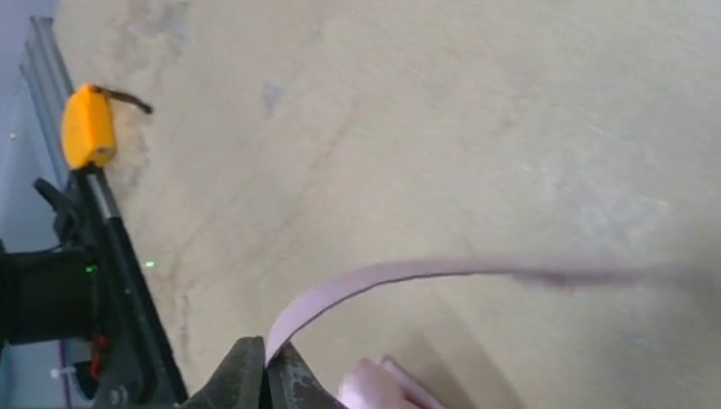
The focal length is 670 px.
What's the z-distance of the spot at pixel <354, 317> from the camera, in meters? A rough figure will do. I'd say 0.27m.
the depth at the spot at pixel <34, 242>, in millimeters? I'd say 624mm.
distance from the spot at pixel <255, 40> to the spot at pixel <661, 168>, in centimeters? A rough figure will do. Just about 20cm.
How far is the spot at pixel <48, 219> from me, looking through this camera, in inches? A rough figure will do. About 23in.
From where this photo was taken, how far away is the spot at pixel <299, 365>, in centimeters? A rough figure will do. It's 12cm away.
